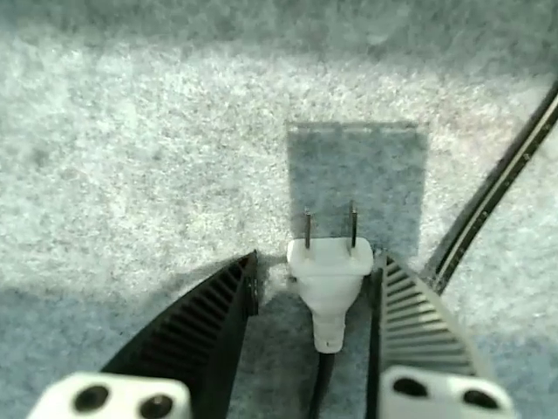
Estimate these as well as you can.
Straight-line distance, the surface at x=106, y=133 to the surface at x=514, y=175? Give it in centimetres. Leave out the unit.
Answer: 11.1
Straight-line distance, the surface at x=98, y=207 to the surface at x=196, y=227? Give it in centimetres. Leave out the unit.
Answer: 2.9
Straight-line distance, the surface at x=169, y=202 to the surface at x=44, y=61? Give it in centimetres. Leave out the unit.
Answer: 4.7
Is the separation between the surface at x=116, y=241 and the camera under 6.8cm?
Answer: no
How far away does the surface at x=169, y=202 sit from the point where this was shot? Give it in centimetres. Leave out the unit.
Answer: 11.6
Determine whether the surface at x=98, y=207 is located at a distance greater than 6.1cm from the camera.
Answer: yes
